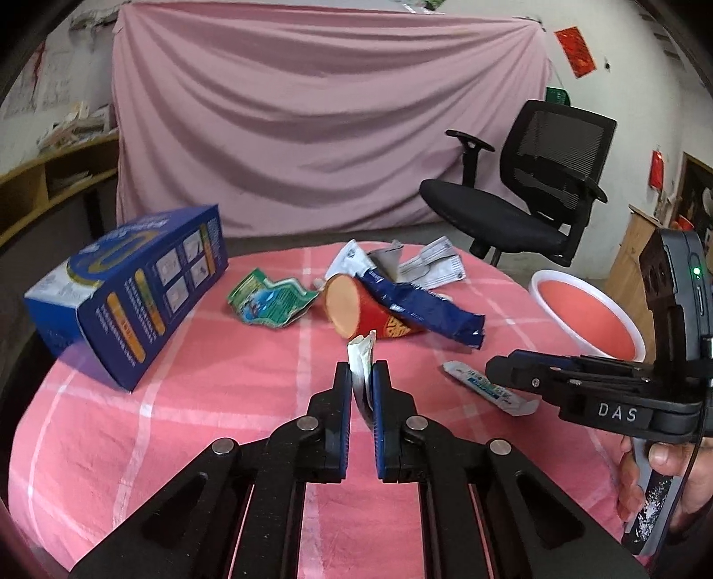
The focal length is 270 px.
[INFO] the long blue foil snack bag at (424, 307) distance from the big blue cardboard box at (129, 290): 222 mm
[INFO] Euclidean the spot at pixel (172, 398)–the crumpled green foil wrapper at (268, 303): 117 mm
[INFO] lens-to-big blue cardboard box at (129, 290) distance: 135 mm
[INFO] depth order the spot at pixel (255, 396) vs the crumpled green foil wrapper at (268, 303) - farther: The crumpled green foil wrapper at (268, 303)
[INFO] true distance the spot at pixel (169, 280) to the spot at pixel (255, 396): 115 mm
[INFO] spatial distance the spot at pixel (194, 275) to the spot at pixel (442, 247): 248 mm
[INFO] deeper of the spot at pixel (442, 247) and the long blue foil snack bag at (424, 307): The spot at pixel (442, 247)
